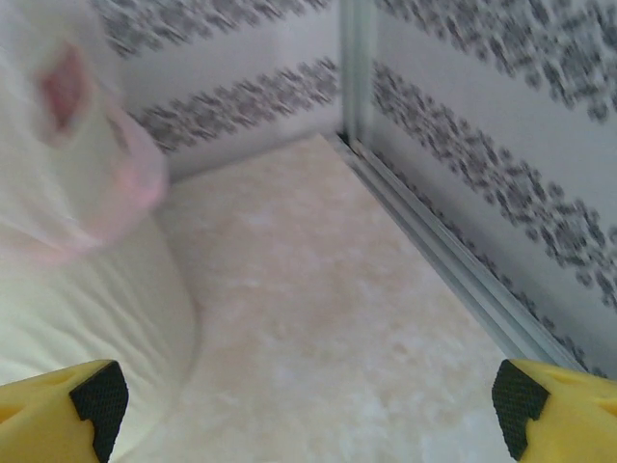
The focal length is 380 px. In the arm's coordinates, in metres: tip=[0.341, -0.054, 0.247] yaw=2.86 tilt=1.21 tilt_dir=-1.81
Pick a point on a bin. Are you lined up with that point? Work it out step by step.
Bin: at (87, 309)
Spot straight below the gripper: below the image
Error right in the image ~ -0.127 m
Error up in the image ~ 0.072 m
Image right, in the arm's axes = (cos(yaw), sin(yaw)) = (cos(2.86), sin(2.86)) = (-0.961, 0.278)
Image up, in the arm's axes = (-sin(yaw), cos(yaw)) = (-0.278, -0.961)
Move = error right * image right + error up * image up = -0.127 * (-0.961, 0.278) + 0.072 * (-0.278, -0.961) = (0.102, -0.104) m
Goal = tip + move = (0.341, -0.054) + (0.102, -0.104) = (0.443, -0.158) m
Distance to move = sqrt(0.102**2 + (-0.104)**2) = 0.146 m
Lined up (within 0.02 m)? 0.146 >= 0.02, so no
